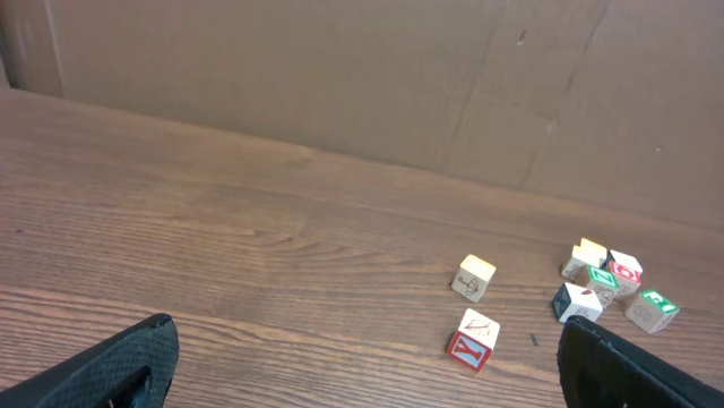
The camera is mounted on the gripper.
The white-faced block at (652, 311) — depth?
=> about 370 millimeters
Should the TCP slide left or right to align with the white-faced block at (652, 311)?
=> right
